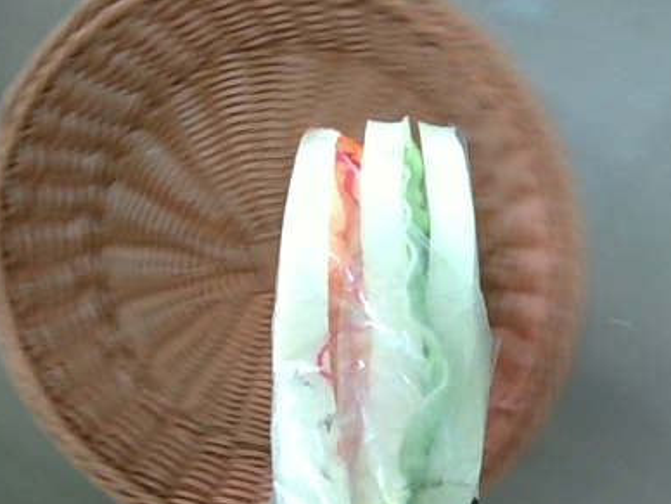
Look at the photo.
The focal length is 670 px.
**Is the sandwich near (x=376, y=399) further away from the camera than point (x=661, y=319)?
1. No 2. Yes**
1.

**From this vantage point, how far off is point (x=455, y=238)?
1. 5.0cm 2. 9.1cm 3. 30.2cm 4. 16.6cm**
4.

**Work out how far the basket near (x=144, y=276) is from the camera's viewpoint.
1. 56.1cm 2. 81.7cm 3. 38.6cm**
3.

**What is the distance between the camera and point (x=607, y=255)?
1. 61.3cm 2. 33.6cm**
2.

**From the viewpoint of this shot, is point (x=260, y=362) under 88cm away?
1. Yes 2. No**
1.

